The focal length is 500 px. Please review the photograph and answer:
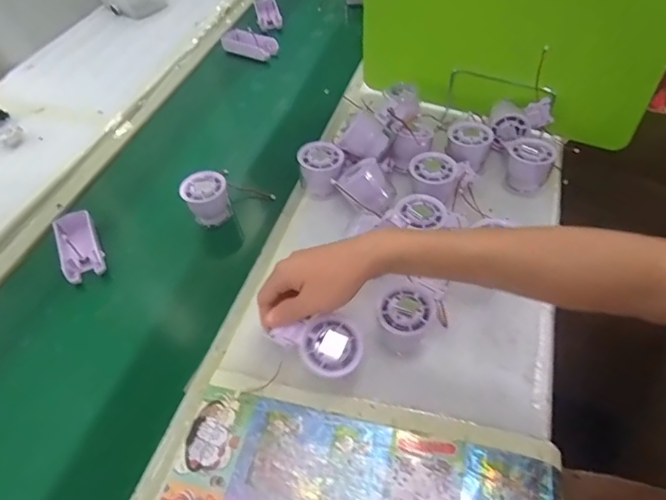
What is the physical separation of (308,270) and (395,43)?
0.44 m

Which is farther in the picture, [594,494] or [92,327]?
[594,494]

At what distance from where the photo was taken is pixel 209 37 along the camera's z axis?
3.215ft

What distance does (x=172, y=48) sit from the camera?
1144 mm

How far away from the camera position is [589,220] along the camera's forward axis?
1045 millimetres

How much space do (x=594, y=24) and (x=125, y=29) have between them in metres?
0.93

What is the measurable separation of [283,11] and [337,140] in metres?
0.51

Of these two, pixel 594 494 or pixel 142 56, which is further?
pixel 142 56

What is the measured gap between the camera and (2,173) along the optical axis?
76.6cm

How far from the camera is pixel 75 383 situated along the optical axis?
535mm

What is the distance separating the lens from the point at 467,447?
0.45 meters

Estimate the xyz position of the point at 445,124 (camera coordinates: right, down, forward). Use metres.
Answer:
(0.167, -0.186, 0.742)

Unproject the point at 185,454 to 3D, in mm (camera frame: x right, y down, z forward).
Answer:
(-134, 185, 455)

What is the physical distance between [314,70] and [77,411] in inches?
26.26

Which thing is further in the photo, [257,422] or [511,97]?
[511,97]

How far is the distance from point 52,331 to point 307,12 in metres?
0.81

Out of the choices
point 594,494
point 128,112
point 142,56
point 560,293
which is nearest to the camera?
point 560,293

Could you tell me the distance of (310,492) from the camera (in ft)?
1.41

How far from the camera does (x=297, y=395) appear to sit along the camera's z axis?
0.49 m

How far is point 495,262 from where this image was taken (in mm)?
391

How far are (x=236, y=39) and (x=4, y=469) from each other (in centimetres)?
78.4

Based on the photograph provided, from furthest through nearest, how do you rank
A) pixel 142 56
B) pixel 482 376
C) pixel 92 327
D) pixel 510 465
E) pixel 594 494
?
pixel 142 56 > pixel 594 494 > pixel 92 327 > pixel 482 376 > pixel 510 465

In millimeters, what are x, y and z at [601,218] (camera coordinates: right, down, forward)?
(553, -64, 1031)
